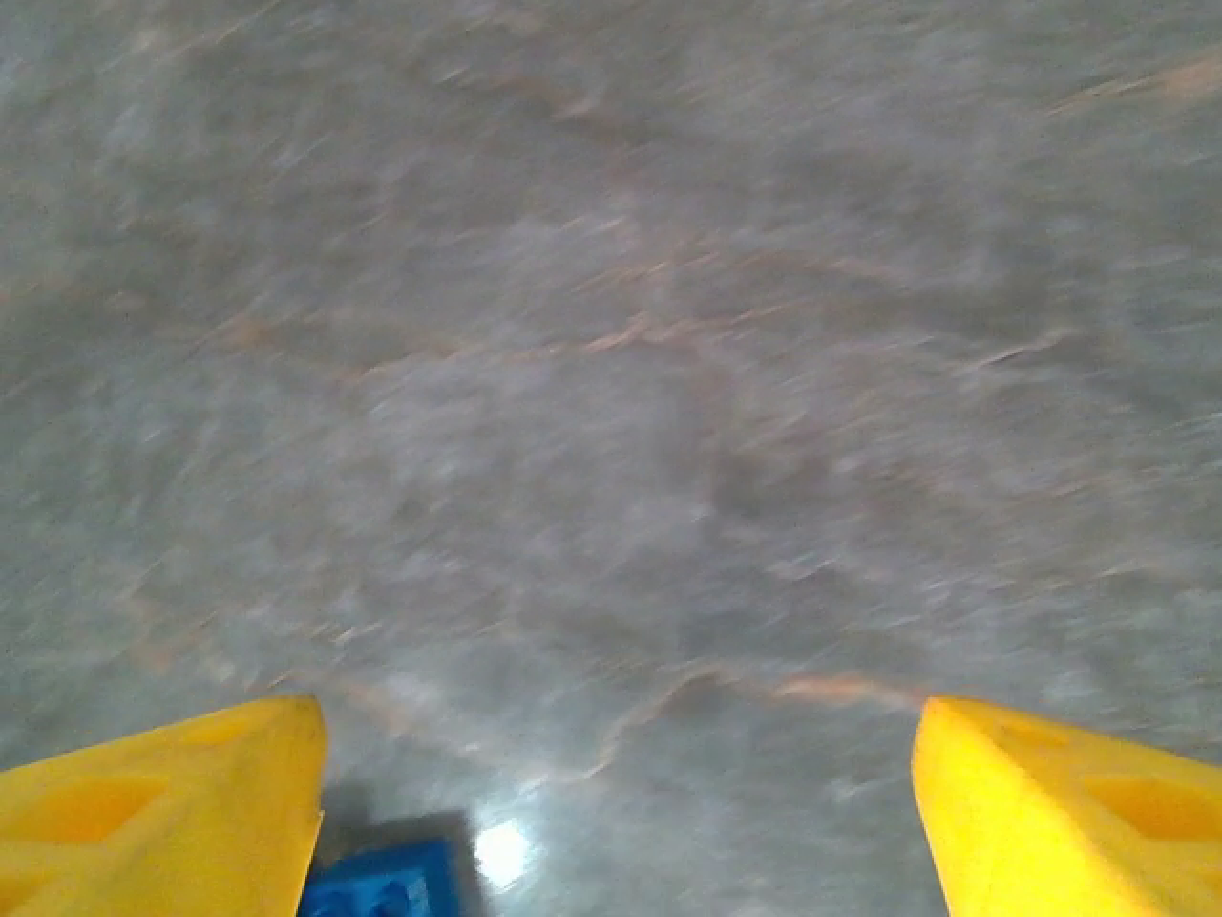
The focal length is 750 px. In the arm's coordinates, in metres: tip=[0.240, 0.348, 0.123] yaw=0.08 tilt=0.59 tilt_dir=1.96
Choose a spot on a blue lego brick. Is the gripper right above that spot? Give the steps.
Blue lego brick: pixel (405, 879)
Where the gripper would land: (702, 626)
Error right in the picture ≈ -0.076 m
Error up in the picture ≈ -0.064 m
Picture right, in the arm's axes = (cos(yaw), sin(yaw)) = (cos(0.08), sin(0.08)) = (0.997, 0.080)
Picture up, in the arm's axes = (-sin(yaw), cos(yaw)) = (-0.080, 0.997)
Move = error right × picture right + error up × picture up = -0.076 × (0.997, 0.080) + (-0.064) × (-0.080, 0.997) = (-0.071, -0.070) m
New position = tip + move = (0.240, 0.348) + (-0.071, -0.070) = (0.169, 0.278) m
Distance to move = √((-0.071)² + (-0.070)²) = 0.100 m
Lined up (within 0.02 m)? 0.100 ≥ 0.02, so no
